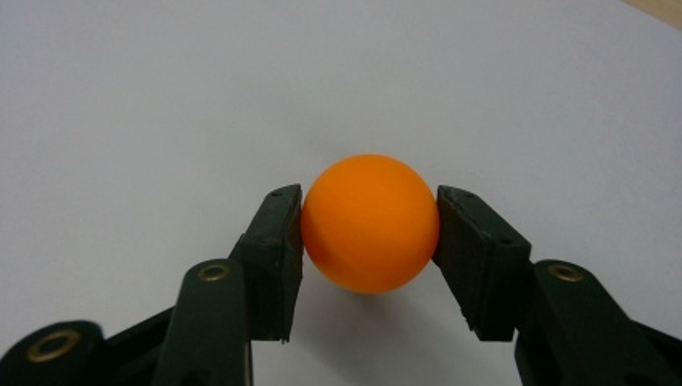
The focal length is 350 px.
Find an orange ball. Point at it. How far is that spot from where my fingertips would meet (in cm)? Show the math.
Where the fingertips would meet: pixel (368, 213), depth ≈ 11.2 cm
Orange ball: pixel (370, 211), depth ≈ 8.3 cm
Ahead = object depth − fingertip depth = 8.3 − 11.2 = -2.9 cm
Right of the fingertips ≈ -0.2 cm
Down from the fingertips ≈ -0.2 cm
Total distance = √(ahead² + right² + down²) = √((-2.9)² + (-0.2)² + (-0.2)²) = 2.9 cm
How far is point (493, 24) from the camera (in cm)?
21.3
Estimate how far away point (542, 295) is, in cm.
6.2
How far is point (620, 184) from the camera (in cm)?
17.6
